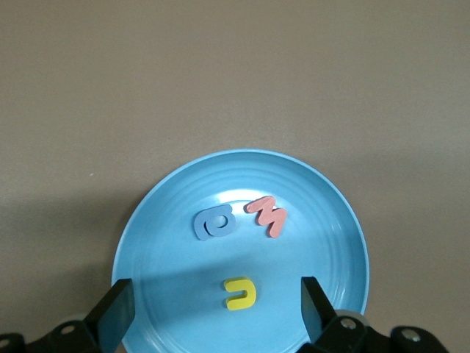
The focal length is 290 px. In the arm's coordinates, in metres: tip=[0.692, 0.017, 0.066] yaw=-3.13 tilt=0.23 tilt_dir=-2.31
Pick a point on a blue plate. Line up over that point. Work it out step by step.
Blue plate: pixel (178, 271)
Going straight down, the gripper lands at: (210, 256)
Gap right in the picture: about -0.024 m
Gap up in the picture: about -0.011 m
Picture right, in the arm's axes = (cos(yaw), sin(yaw)) = (cos(-3.13), sin(-3.13)) = (-1.000, -0.012)
Picture up, in the arm's axes = (-sin(yaw), cos(yaw)) = (0.012, -1.000)
Move = gap right * picture right + gap up * picture up = -0.024 * (-1.000, -0.012) + (-0.011) * (0.012, -1.000) = (0.024, 0.011) m
New position = tip + move = (0.692, 0.017) + (0.024, 0.011) = (0.716, 0.028) m
Length of the move = sqrt(0.024^2 + 0.011^2) = 0.026 m
Lined up already (within 0.02 m)? 0.026 >= 0.02, so no
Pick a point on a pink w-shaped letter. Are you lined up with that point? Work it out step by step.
Pink w-shaped letter: pixel (268, 216)
Going straight down, the gripper lands at: (210, 256)
Gap right in the picture: about 0.048 m
Gap up in the picture: about 0.031 m
Picture right, in the arm's axes = (cos(yaw), sin(yaw)) = (cos(-3.13), sin(-3.13)) = (-1.000, -0.012)
Picture up, in the arm's axes = (-sin(yaw), cos(yaw)) = (0.012, -1.000)
Move = gap right * picture right + gap up * picture up = 0.048 * (-1.000, -0.012) + 0.031 * (0.012, -1.000) = (-0.048, -0.032) m
New position = tip + move = (0.692, 0.017) + (-0.048, -0.032) = (0.644, -0.015) m
Length of the move = sqrt((-0.048)^2 + (-0.032)^2) = 0.058 m
Lined up (within 0.02 m)? 0.058 >= 0.02, so no
